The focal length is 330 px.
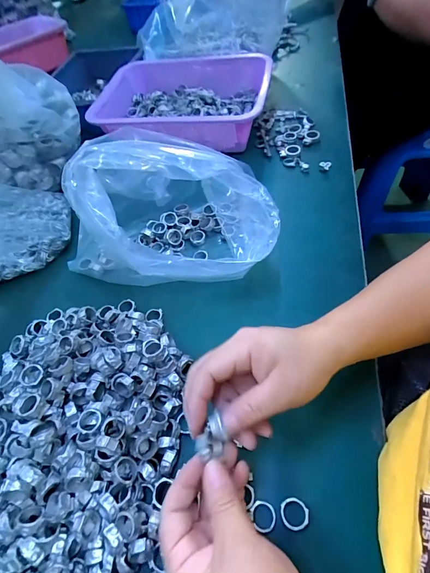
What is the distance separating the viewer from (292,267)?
1.427 feet

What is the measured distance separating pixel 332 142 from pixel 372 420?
18.13 inches

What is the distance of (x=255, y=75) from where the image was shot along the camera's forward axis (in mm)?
607

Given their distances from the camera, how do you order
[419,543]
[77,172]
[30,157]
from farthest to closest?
[30,157] > [77,172] > [419,543]

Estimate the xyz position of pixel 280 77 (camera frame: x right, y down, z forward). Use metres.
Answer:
(0.138, -0.438, 0.691)

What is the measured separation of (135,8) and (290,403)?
1165 mm

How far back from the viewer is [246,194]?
0.394m

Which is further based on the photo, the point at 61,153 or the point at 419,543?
the point at 61,153

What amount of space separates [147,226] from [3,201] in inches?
8.53

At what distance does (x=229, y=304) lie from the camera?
1.343 ft

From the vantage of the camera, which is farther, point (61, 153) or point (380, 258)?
point (380, 258)

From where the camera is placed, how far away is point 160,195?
516 mm

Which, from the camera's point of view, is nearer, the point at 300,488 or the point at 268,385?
the point at 268,385

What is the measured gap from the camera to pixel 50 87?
0.489 m

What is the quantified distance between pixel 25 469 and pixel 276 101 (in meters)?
0.690

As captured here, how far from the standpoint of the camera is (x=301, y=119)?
1.925 feet

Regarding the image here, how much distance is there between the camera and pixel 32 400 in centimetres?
30.8

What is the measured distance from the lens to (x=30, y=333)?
15.83 inches

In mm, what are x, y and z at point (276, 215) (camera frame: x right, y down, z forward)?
(72, -83, 385)

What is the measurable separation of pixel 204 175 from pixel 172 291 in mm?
144

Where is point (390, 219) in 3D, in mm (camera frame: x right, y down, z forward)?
(579, -221, 1087)

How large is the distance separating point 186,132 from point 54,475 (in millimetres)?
498

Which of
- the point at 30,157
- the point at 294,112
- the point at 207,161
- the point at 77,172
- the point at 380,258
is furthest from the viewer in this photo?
the point at 380,258
